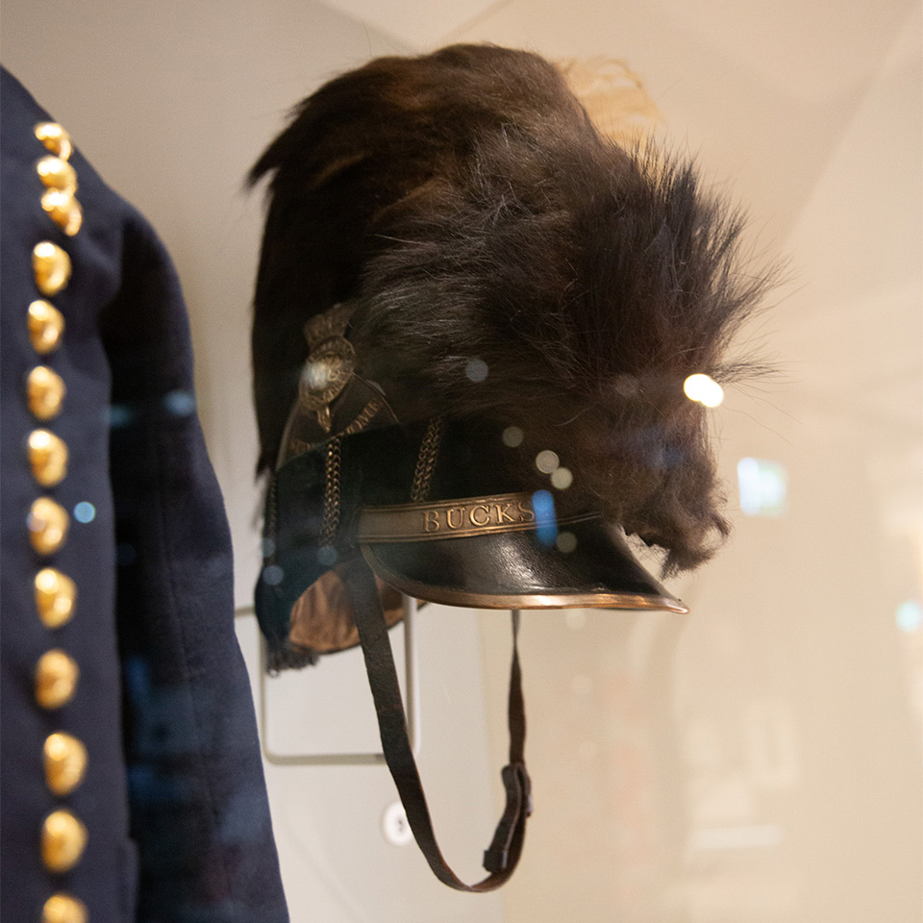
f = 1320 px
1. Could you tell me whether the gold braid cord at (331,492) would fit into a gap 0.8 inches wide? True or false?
True
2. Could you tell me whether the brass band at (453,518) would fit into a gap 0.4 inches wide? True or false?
False
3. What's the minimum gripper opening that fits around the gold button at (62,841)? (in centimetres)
Roughly 2.3 centimetres
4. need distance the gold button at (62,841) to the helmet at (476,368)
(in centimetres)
Roughly 33.7 centimetres
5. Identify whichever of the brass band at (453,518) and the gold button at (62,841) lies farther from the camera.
The brass band
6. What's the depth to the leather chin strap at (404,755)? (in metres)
Roughly 0.723 metres
